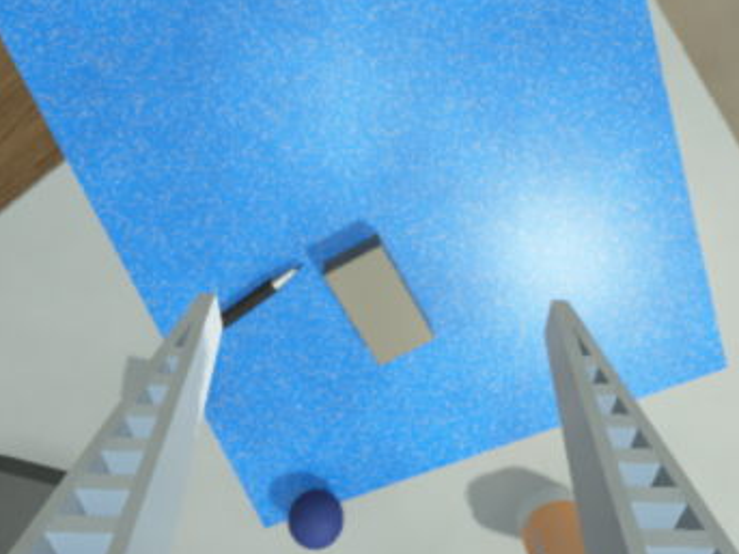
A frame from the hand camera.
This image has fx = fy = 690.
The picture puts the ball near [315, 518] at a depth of 48.4 cm.
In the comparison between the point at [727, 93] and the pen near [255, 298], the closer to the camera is the pen near [255, 298].
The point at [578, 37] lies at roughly 39.6 cm from the camera.
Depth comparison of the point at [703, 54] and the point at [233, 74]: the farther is the point at [703, 54].
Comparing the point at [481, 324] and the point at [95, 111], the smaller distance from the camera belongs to the point at [95, 111].
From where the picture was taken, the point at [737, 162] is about 43.4 cm away.
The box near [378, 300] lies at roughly 43.3 cm from the camera.
